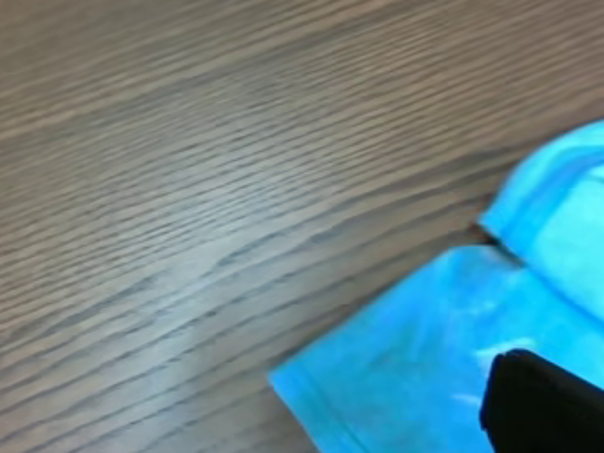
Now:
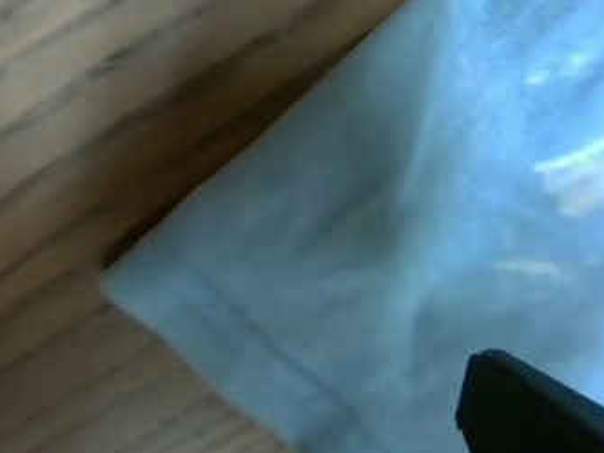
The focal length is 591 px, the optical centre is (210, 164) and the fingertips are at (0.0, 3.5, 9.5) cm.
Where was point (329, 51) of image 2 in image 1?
[379, 286]
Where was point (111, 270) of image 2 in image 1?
[273, 371]
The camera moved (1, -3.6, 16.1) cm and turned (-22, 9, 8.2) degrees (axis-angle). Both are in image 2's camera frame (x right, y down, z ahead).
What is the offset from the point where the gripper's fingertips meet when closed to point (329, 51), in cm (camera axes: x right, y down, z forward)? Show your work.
In image 1: (379, 286)
Lens distortion: small
Corrected for the turn = (379, 286) rotated by (22, -9, -8.2) degrees = (281, 38)
Parallax in x = 281 - 329 = -48 px
Pixels from centre = 281 - 210 = 71 px
Depth = (focal length · move right - pixels from centre · move ahead) / parallax = (591 · 1 - 71 · 16.1) / (-48) = (591 - 1143.1) / (-48) = -552.1 / (-48) = 11.5 cm
Right of the camera = (x - centre x) · depth / focal length = (329 - 210) · 11.5 / 591 = 2.3 cm
Down from the camera = (y - centre y) · depth / focal length = (51 - 164) · 11.5 / 591 = -2.2 cm
From the fingertips = (right, down, depth) - fingertips = (2.3, -2.2, 11.5) - (0.0, 3.5, 9.5) = (2.3, -5.7, 2.0) cm
Would the fingertips close on that exact spot? no
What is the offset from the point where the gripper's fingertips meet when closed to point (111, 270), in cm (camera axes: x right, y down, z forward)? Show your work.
In image 1: (273, 371)
Lens distortion: small
Corrected for the turn = (273, 371) rotated by (22, -9, -8.2) degrees = (190, 132)
Parallax in y = 132 - 270 = -138 px
Pixels from centre = 132 - 164 = -32 px
Depth = (focal length · move down - pixels from centre · move ahead) / parallax = (591 · (-3.6) - (-32) · 16.1) / (-138) = (-2127.6 - (-515.2)) / (-138) = -1612.4 / (-138) = 11.7 cm
Right of the camera = (x - centre x) · depth / focal length = (111 - 210) · 11.7 / 591 = -2.0 cm
Down from the camera = (y - centre y) · depth / focal length = (270 - 164) · 11.7 / 591 = 2.1 cm
From the fingertips = (right, down, depth) - fingertips = (-2.0, 2.1, 11.7) - (0.0, 3.5, 9.5) = (-2.0, -1.4, 2.2) cm
Would the fingertips close on that exact spot? no
